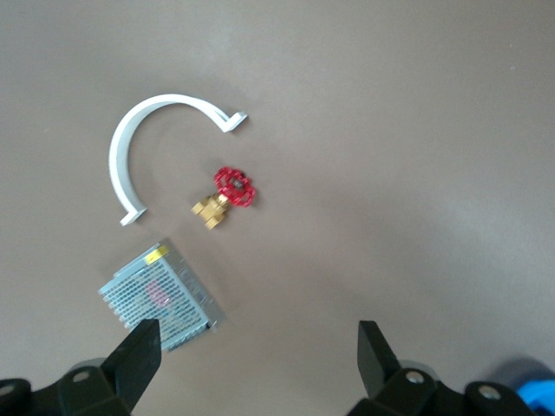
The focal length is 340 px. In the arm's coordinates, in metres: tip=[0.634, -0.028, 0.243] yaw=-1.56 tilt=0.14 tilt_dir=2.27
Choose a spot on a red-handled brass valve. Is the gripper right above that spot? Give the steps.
Red-handled brass valve: pixel (227, 197)
Spot straight below the gripper: (294, 226)
Gap right in the picture ≈ -0.068 m
Gap up in the picture ≈ 0.042 m
Picture right, in the arm's axes = (cos(yaw), sin(yaw)) = (cos(-1.56), sin(-1.56)) = (0.011, -1.000)
Picture up, in the arm's axes = (-sin(yaw), cos(yaw)) = (1.000, 0.011)
Move = gap right · picture right + gap up · picture up = -0.068 · (0.011, -1.000) + 0.042 · (1.000, 0.011) = (0.041, 0.068) m
New position = tip + move = (0.634, -0.028) + (0.041, 0.068) = (0.675, 0.040) m
Length of the move = √(0.041² + 0.068²) = 0.079 m
Lined up (within 0.02 m)? 0.079 ≥ 0.02, so no
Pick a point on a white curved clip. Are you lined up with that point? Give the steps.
White curved clip: pixel (121, 146)
Spot straight below the gripper: (294, 226)
Gap right in the picture ≈ -0.203 m
Gap up in the picture ≈ 0.099 m
Picture right, in the arm's axes = (cos(yaw), sin(yaw)) = (cos(-1.56), sin(-1.56)) = (0.011, -1.000)
Picture up, in the arm's axes = (-sin(yaw), cos(yaw)) = (1.000, 0.011)
Move = gap right · picture right + gap up · picture up = -0.203 · (0.011, -1.000) + 0.099 · (1.000, 0.011) = (0.097, 0.204) m
New position = tip + move = (0.634, -0.028) + (0.097, 0.204) = (0.731, 0.176) m
Length of the move = √(0.097² + 0.204²) = 0.226 m
Lined up (within 0.02 m)? 0.226 ≥ 0.02, so no
